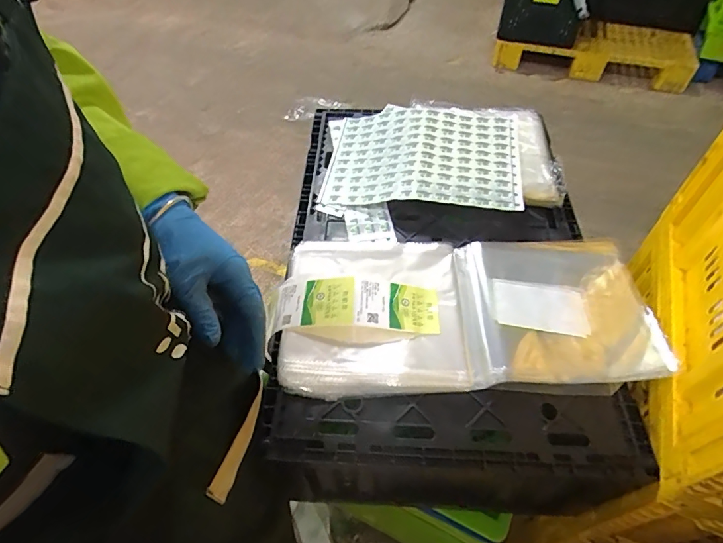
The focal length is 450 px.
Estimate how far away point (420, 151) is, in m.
0.671
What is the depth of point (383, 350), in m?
0.514
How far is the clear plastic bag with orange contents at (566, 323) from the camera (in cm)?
53.3
